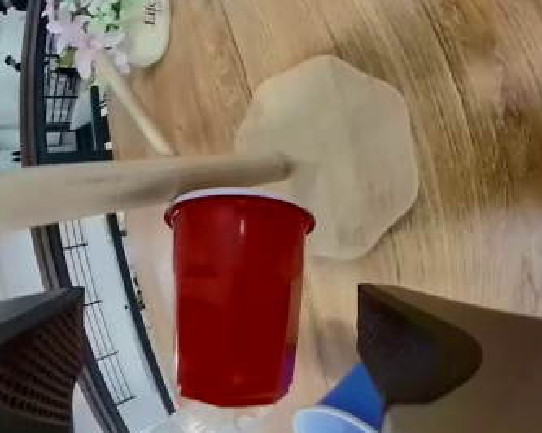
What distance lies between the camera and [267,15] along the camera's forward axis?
7.08 inches

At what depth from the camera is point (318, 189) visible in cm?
18.8

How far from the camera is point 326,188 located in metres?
0.184

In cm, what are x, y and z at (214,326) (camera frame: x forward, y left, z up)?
(8.4, 1.9, -4.0)

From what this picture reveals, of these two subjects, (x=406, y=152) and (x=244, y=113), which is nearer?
(x=406, y=152)

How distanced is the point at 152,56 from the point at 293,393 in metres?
0.489

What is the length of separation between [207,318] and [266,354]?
0.025 metres

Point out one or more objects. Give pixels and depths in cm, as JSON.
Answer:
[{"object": "red cup", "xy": [236, 303], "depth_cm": 8.6}]

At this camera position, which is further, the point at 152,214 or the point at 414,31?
the point at 152,214

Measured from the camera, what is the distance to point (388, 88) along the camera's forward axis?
0.462 ft

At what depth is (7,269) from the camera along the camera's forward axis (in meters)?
3.528

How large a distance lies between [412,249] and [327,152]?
91mm

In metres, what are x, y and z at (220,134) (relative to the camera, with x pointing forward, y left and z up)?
(0.257, 0.055, 0.091)

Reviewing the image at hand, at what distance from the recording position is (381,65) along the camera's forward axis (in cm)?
14.4

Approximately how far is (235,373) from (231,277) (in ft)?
0.115

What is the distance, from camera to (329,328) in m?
0.226

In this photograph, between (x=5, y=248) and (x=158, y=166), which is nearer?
(x=158, y=166)

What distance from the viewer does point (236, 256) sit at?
87mm
